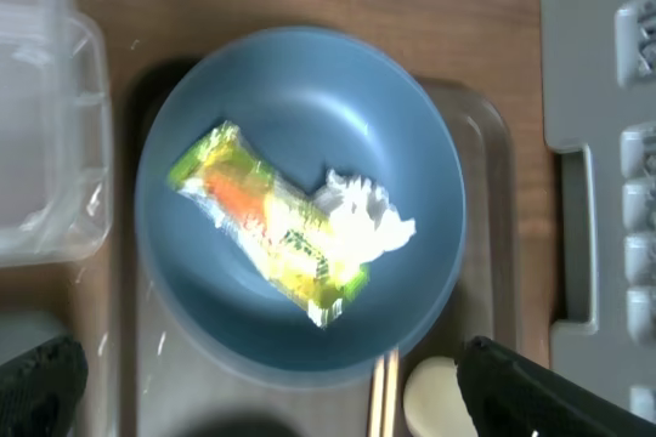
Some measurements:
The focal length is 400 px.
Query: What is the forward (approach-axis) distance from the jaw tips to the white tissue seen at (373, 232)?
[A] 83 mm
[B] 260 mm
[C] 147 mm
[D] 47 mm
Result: [C]
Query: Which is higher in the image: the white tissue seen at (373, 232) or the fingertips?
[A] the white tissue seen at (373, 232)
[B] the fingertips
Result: [A]
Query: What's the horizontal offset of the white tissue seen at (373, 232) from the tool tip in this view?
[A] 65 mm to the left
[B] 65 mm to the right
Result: [B]
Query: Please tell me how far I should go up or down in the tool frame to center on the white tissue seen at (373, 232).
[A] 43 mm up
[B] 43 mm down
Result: [B]
